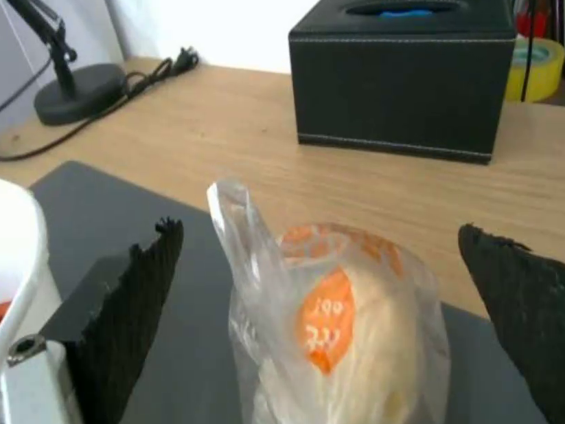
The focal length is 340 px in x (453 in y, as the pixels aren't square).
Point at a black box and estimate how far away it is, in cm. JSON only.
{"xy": [410, 82], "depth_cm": 31.9}
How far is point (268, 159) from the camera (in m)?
0.376
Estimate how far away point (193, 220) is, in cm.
32.3
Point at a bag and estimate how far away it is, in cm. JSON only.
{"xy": [338, 332], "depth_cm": 12.9}
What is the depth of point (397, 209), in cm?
29.8
